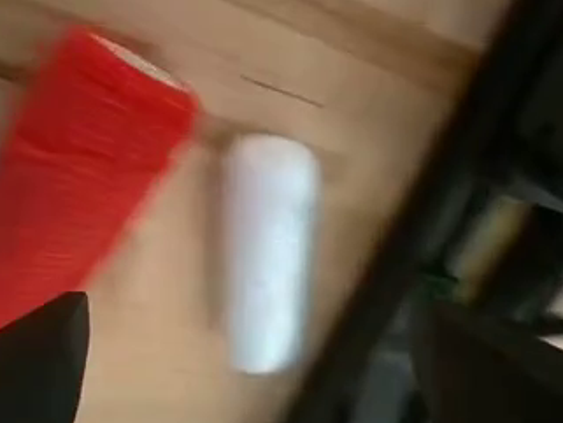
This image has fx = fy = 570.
Input: In this image, how far are the gripper's fingertips from the white tube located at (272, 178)? Reply in plain English.
Output: I estimate 3.5 inches.
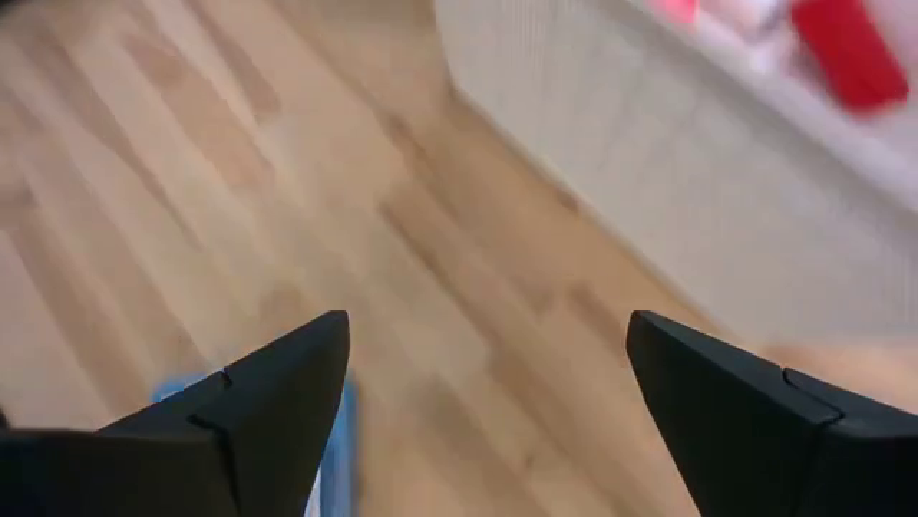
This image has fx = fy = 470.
Input: In this image, how far are the gripper's fingertips from the red bottle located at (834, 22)? Reply in plain English.
Output: I estimate 17.2 inches.
